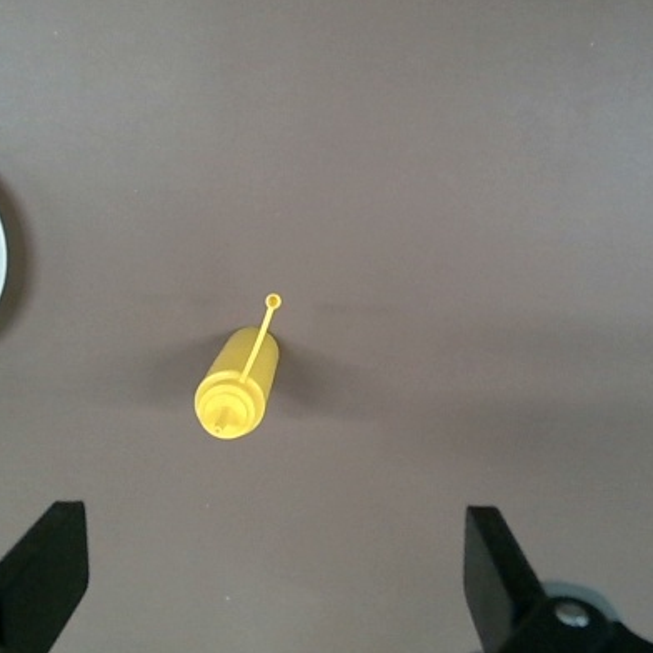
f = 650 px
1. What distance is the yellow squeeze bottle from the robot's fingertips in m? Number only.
0.264
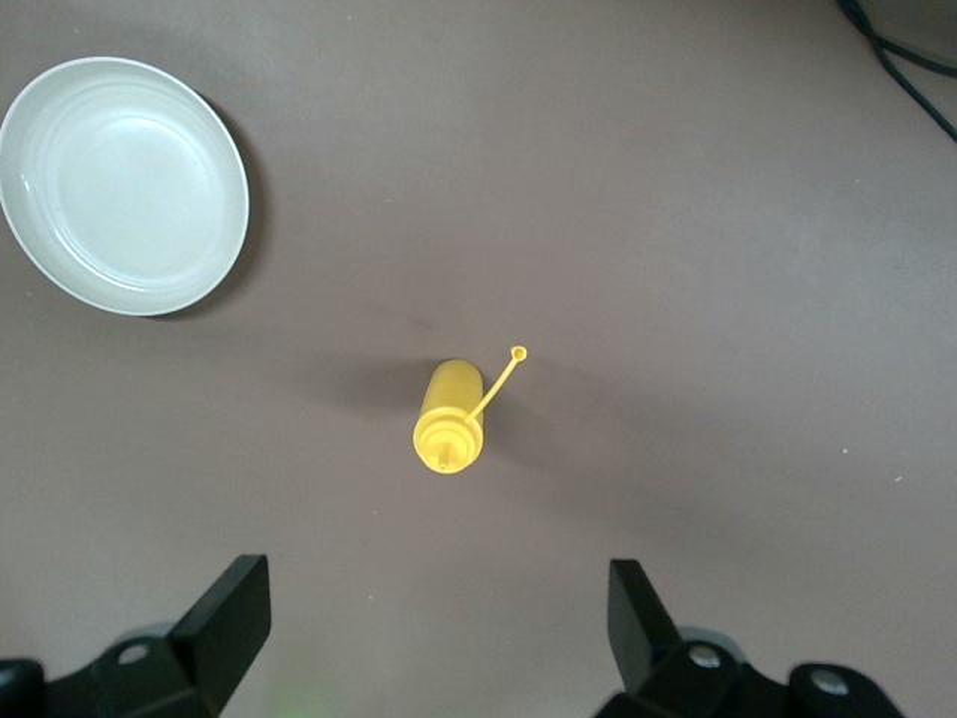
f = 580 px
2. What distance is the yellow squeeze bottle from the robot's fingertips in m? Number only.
0.219
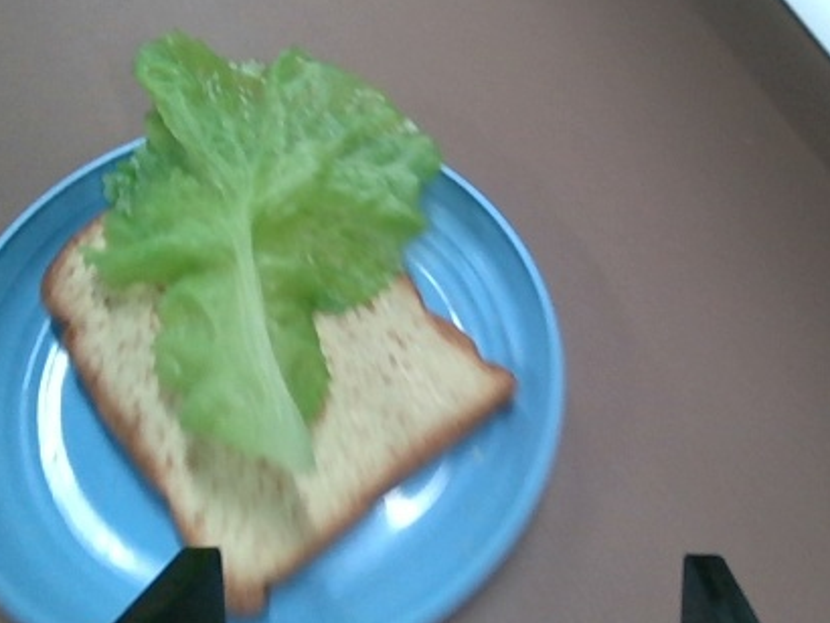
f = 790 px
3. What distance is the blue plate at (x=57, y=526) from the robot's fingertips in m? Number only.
0.145
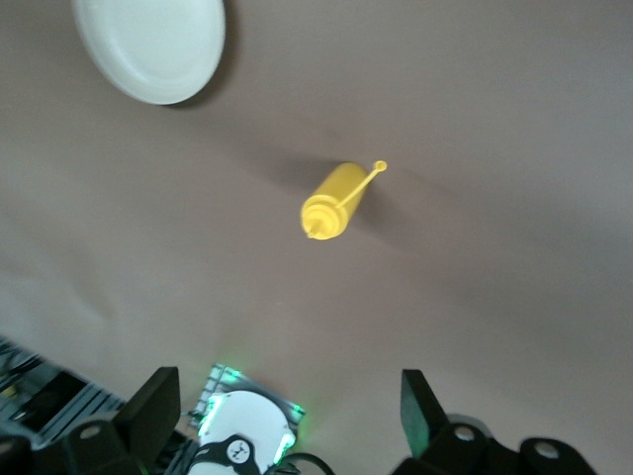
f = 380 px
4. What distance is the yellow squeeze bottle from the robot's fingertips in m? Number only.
0.223
